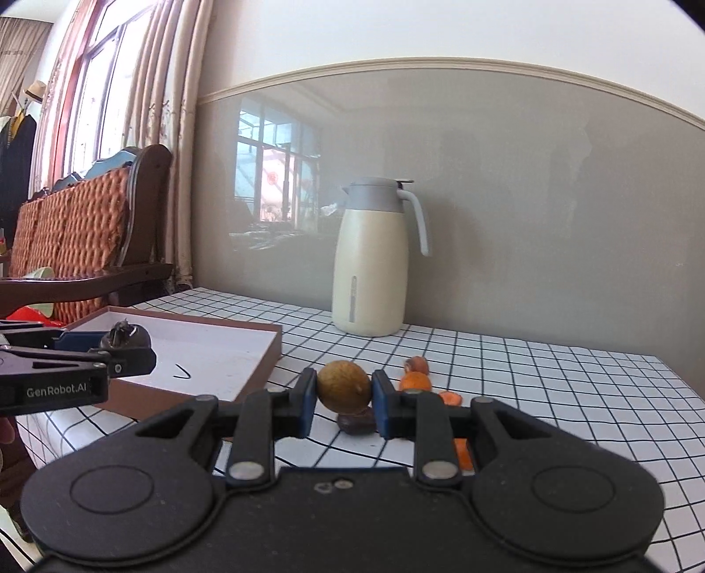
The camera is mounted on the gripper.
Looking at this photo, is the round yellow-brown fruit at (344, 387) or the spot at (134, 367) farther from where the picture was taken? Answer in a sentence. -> Looking at the round yellow-brown fruit at (344, 387) and the spot at (134, 367), the one further back is the spot at (134, 367).
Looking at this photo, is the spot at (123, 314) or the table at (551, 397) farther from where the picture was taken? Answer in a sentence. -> Looking at the spot at (123, 314) and the table at (551, 397), the one further back is the spot at (123, 314).
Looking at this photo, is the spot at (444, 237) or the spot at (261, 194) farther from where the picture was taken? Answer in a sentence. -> Looking at the spot at (444, 237) and the spot at (261, 194), the one further back is the spot at (261, 194).
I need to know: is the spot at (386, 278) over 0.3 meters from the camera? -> Yep
